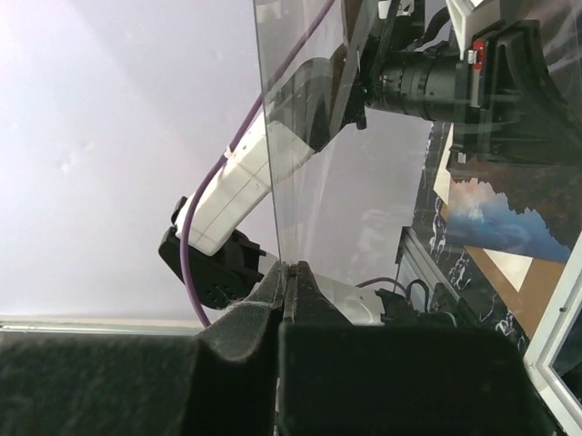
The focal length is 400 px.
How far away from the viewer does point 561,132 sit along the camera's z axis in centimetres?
28.5

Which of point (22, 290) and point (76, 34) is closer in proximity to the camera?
point (76, 34)

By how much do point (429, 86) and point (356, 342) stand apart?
331mm

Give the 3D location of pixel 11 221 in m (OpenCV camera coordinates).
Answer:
(-0.596, 0.007, 0.863)

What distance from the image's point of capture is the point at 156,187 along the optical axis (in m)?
0.826

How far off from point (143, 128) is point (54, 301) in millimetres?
479

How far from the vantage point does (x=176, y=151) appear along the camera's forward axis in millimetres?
796

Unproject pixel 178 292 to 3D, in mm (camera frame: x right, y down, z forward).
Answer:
(-259, 172, 923)

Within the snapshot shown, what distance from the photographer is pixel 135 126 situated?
2.562ft

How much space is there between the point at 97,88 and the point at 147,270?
1.282 feet

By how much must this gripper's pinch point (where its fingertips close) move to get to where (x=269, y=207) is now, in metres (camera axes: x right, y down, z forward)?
(-0.044, -0.041, 0.690)

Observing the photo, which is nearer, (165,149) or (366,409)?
(366,409)

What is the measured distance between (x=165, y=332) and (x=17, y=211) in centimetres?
40.9

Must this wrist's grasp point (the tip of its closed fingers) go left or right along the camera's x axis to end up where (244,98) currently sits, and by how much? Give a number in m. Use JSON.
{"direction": "left", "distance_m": 0.088}

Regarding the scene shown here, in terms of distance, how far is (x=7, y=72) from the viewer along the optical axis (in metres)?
0.751

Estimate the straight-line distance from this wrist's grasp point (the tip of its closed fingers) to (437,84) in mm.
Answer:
242

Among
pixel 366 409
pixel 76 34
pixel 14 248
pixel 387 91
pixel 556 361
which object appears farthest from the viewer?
pixel 14 248

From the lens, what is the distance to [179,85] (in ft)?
2.461

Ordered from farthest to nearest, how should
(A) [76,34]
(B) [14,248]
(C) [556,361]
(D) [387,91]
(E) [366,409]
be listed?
1. (B) [14,248]
2. (A) [76,34]
3. (C) [556,361]
4. (D) [387,91]
5. (E) [366,409]

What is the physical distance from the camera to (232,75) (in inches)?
29.19

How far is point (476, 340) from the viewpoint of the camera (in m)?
0.033

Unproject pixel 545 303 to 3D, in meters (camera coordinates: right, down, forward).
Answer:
(0.267, 0.090, 0.397)

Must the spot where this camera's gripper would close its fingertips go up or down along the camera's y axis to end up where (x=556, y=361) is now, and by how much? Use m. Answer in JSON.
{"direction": "down", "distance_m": 0.122}

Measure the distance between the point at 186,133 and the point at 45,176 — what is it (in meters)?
0.312

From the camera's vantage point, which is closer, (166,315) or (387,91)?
(387,91)

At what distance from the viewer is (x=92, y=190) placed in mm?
830

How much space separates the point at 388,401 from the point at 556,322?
418 millimetres
